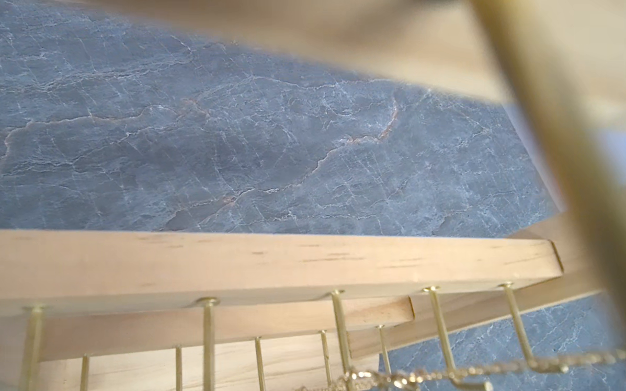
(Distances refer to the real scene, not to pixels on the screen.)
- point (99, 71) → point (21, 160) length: 4.0 inches
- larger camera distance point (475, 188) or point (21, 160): point (475, 188)
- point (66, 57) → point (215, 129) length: 5.4 inches
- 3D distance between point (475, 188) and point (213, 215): 13.2 inches
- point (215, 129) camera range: 13.3 inches
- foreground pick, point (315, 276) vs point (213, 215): point (315, 276)
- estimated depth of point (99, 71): 12.4 inches
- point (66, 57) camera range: 12.1 inches
